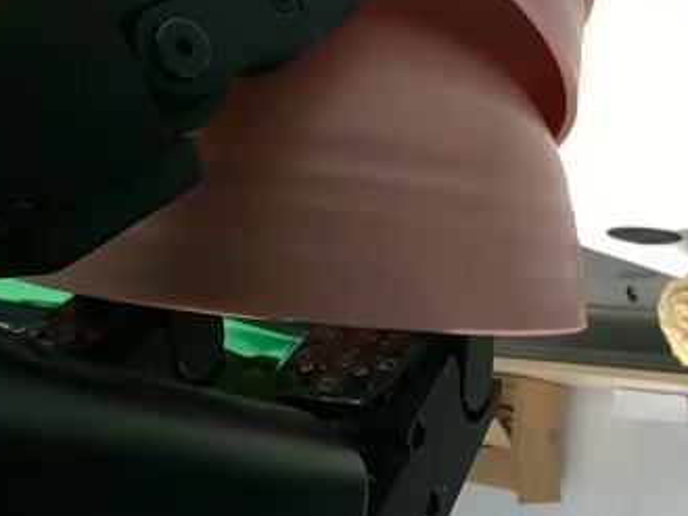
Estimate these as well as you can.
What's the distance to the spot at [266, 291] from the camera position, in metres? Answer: Approximately 0.129m.
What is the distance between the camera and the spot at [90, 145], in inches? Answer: 3.7in from the camera.
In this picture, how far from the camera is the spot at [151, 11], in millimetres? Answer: I'd estimate 98mm.
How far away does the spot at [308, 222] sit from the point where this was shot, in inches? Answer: About 5.2in from the camera.
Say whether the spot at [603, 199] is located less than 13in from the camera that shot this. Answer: Nope.
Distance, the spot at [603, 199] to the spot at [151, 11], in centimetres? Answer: Close to 49.0cm.
